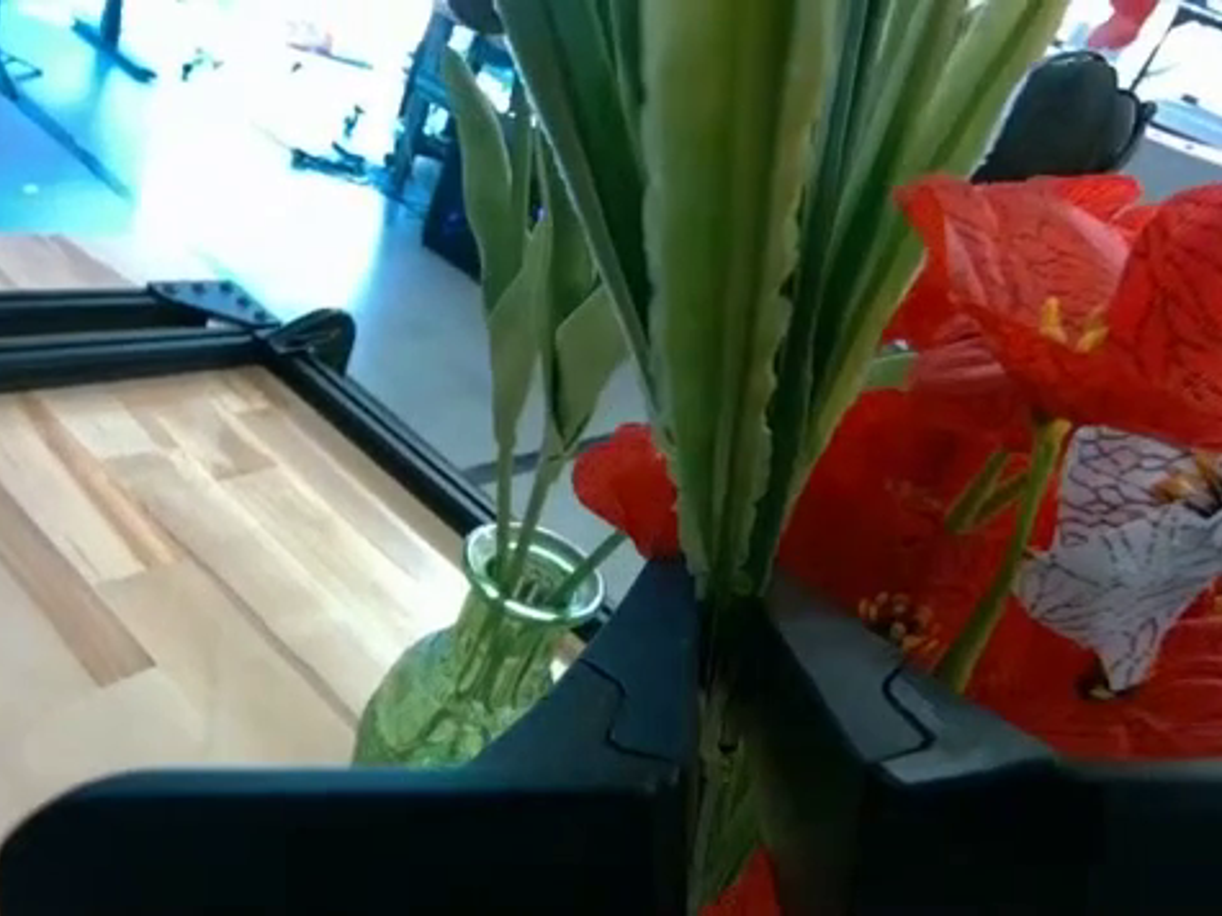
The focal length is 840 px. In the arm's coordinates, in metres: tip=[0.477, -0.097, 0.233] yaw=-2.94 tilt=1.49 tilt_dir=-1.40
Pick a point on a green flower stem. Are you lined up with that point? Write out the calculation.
Green flower stem: at (960, 515)
Going straight down, the gripper lands at: (732, 598)
Gap right in the picture ≈ 0.023 m
Gap up in the picture ≈ 0.002 m
Picture right, in the arm's axes = (cos(yaw), sin(yaw)) = (cos(-2.94), sin(-2.94)) = (-0.980, -0.200)
Picture up, in the arm's axes = (-sin(yaw), cos(yaw)) = (0.200, -0.980)
Move = gap right × picture right + gap up × picture up = 0.023 × (-0.980, -0.200) + 0.002 × (0.200, -0.980) = (-0.022, -0.007) m
Target = tip + move = (0.477, -0.097) + (-0.022, -0.007) = (0.455, -0.104) m
Distance to move = √((-0.022)² + (-0.007)²) = 0.023 m
Lined up (within 0.02 m)? 0.023 ≥ 0.02, so no
